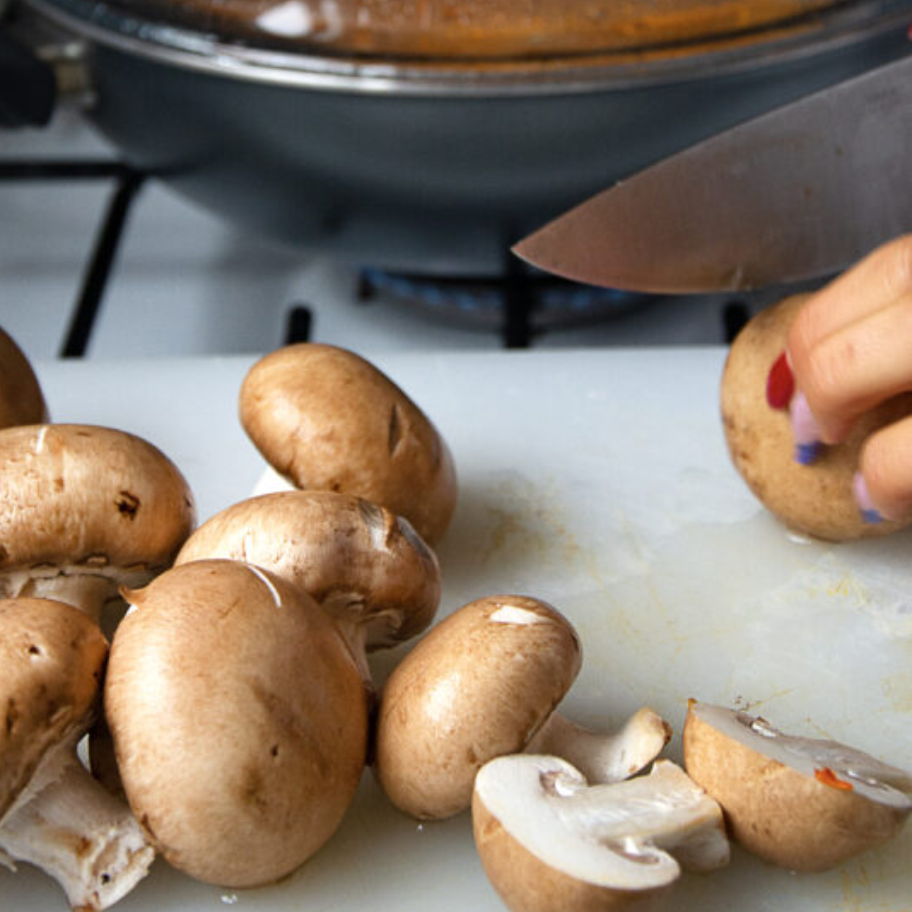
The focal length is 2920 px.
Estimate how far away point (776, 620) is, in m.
0.616
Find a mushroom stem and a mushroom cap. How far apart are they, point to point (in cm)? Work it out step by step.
Mushroom stem: at (72, 836), depth ≈ 54.8 cm
Mushroom cap: at (234, 719), depth ≈ 52.6 cm
Difference in the image plane ≈ 4.0 cm
Depth difference = 54.8 - 52.6 = 2.2 cm
Straight-line distance = √(difference in the image plane² + depth difference²) = √(4.0² + 2.2²) = 4.6 cm
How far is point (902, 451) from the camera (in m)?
0.591
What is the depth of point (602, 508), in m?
0.650
